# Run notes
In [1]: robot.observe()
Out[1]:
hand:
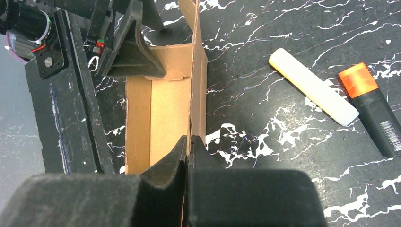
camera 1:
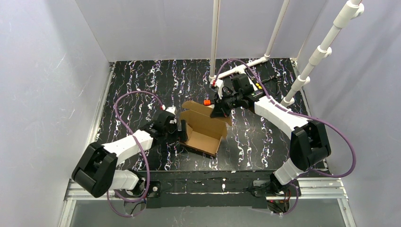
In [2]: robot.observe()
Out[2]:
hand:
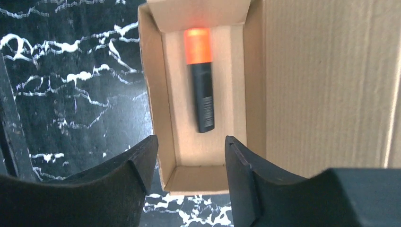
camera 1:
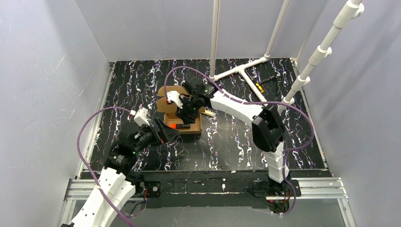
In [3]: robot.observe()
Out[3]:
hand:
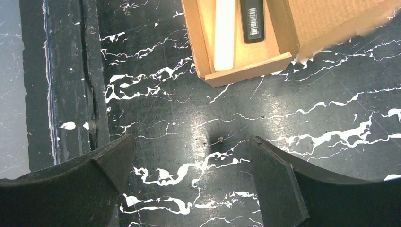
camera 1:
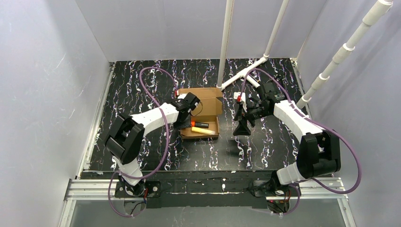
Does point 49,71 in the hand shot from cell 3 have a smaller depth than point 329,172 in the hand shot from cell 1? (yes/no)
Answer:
No.
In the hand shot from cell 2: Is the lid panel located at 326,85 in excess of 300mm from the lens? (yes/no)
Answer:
No.
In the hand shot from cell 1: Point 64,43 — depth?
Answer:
400mm.
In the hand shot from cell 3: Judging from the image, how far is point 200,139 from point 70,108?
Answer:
220mm.
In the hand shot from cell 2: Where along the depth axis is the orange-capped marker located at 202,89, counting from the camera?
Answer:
215mm.
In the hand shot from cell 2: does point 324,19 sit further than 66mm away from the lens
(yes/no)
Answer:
Yes.
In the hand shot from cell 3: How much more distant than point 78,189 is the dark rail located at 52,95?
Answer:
252mm.
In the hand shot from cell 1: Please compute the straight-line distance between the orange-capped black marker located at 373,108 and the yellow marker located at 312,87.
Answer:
64mm.
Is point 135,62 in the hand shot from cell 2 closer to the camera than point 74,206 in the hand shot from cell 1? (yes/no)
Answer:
No.
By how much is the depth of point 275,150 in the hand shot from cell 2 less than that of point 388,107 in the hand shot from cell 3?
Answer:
41mm.
